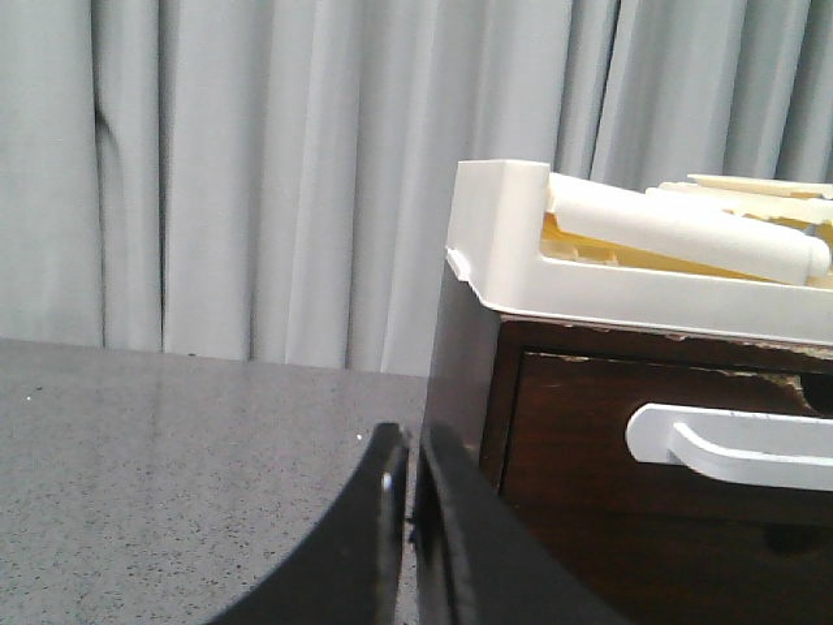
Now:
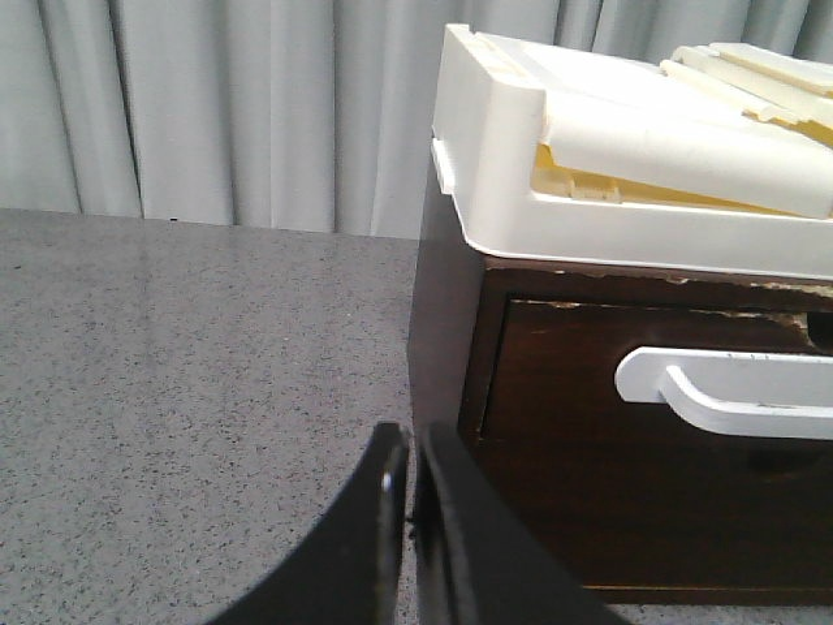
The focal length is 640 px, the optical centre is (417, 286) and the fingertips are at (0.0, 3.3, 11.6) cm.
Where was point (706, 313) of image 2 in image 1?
[705, 371]
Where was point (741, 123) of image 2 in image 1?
[720, 214]
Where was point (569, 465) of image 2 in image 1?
[587, 536]
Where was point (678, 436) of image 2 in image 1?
[693, 506]
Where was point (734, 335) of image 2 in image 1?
[735, 395]
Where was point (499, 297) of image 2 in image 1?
[513, 348]
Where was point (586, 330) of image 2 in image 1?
[596, 385]
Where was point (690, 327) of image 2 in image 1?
[692, 386]
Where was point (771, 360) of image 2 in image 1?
[772, 420]
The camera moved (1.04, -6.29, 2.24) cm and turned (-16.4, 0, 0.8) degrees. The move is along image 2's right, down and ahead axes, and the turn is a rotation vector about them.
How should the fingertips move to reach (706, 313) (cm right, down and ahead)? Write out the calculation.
In image 1: (705, 371)
Lens distortion: small
Corrected for the turn = (705, 371) rotated by (16.4, 0, -0.8) degrees = (706, 182)
Parallax in y = 182 - 313 = -131 px
Pixels from centre = 182 - 286 = -104 px
Depth = (focal length × move down - pixels from centre × move ahead) / parallax = (640 × (-6.29) - (-104) × 2.24) / (-131) = (-4025.6 - (-232.96)) / (-131) = -3792.64 / (-131) = 29.0 cm
Right of the camera = (x - centre x) × depth / focal length = (706 - 417) × 29.0 / 640 = 13.1 cm
Down from the camera = (y - centre y) × depth / focal length = (313 - 286) × 29.0 / 640 = 1.2 cm
From the fingertips = (right, down, depth) - fingertips = (13.1, 1.2, 29.0) - (0.0, 3.3, 11.6) = (13.1, -2.1, 17.4) cm
Between the fingers? no
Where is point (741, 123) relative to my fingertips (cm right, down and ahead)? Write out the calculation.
In image 1: (720, 214)
Lens distortion: small
Corrected for the turn = (720, 214) rotated by (16.4, 0, -0.8) degrees = (742, 12)
Parallax in y = 12 - 123 = -111 px
Pixels from centre = 12 - 286 = -274 px
Depth = (focal length × move down - pixels from centre × move ahead) / parallax = (640 × (-6.29) - (-274) × 2.24) / (-111) = (-4025.6 - (-613.76)) / (-111) = -3411.84 / (-111) = 30.7 cm
Right of the camera ≈ 15.3 cm
Down from the camera ≈ -7.8 cm
From the fingertips = (right, down, depth) - fingertips = (15.3, -7.8, 30.7) - (0.0, 3.3, 11.6) = (15.3, -11.1, 19.1) cm
Between the fingers? no
